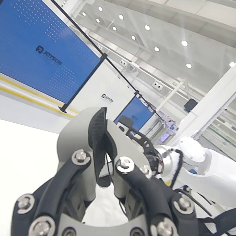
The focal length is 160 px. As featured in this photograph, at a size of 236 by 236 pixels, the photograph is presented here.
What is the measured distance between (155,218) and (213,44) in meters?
5.51

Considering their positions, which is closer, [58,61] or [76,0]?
[58,61]

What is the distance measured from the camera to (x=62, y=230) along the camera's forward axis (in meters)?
0.06

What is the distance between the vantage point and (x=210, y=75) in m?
5.32

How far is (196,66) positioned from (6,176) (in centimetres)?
615.5

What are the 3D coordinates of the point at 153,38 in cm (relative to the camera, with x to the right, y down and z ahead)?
(121.6, -272.8, 574.3)

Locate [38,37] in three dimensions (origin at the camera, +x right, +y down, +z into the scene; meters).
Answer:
(-0.924, -0.947, 1.824)

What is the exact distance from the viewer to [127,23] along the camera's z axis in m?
5.99

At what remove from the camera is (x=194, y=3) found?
4.13 meters

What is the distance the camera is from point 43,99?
2.37 metres

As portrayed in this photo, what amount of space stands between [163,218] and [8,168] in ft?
1.03

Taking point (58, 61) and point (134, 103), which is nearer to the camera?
point (58, 61)

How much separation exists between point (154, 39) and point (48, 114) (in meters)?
4.92

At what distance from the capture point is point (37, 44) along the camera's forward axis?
6.114 ft

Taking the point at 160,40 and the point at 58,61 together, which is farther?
the point at 160,40

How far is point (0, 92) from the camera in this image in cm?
172.9

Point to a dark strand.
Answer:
(106, 162)

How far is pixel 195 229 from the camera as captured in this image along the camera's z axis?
0.07m
